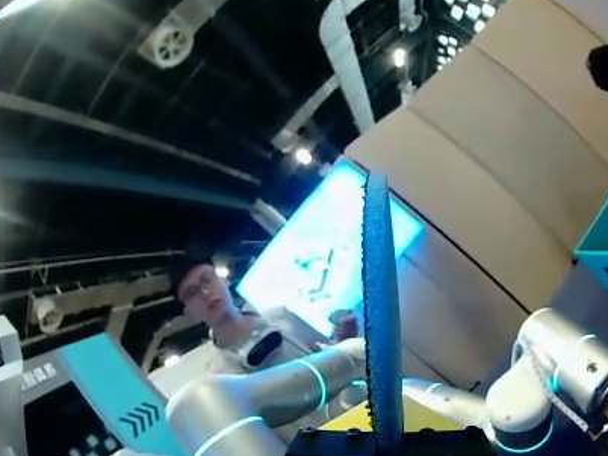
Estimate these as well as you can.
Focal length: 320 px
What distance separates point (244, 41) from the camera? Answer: Around 4.24 metres
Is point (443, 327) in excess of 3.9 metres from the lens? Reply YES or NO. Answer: NO
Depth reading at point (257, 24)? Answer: Around 4.09 metres
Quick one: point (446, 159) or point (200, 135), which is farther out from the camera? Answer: Point (200, 135)
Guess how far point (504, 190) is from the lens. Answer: Around 1.90 metres
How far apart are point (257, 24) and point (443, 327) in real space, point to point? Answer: Around 4.66 metres
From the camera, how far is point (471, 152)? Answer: Around 2.00 metres
